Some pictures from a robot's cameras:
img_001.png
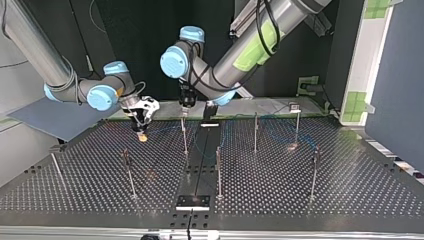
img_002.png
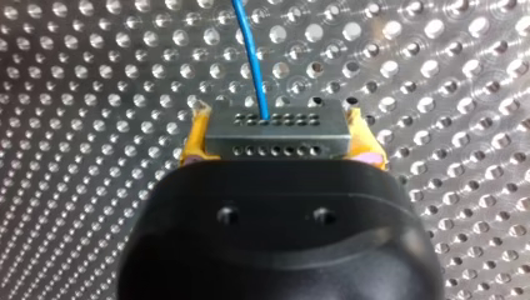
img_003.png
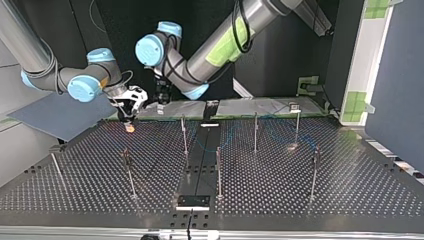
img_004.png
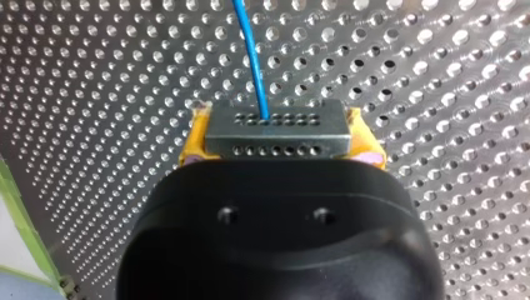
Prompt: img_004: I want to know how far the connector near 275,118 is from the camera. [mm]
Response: 121 millimetres

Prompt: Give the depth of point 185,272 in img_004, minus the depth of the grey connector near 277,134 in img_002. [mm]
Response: -46 millimetres

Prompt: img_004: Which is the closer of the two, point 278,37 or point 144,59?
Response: Point 278,37

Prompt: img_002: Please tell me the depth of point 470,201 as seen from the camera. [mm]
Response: 228 millimetres

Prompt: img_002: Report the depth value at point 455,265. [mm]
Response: 253 millimetres

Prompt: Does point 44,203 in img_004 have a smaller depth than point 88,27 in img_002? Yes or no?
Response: No

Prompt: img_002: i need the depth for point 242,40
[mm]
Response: 215 millimetres

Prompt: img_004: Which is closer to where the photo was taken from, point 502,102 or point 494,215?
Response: Point 502,102

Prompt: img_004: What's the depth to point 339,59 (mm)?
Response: 258 millimetres

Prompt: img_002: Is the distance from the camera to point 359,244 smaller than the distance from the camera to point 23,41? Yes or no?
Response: Yes

